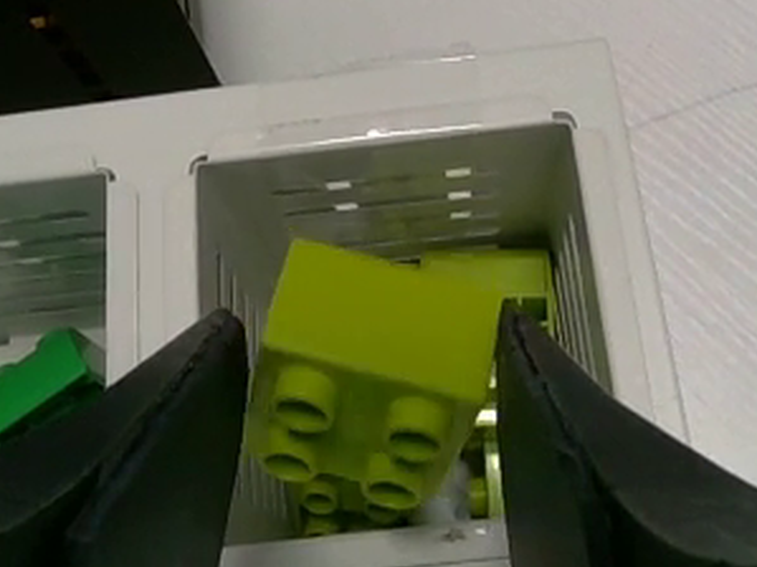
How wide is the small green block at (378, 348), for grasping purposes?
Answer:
1.3 in
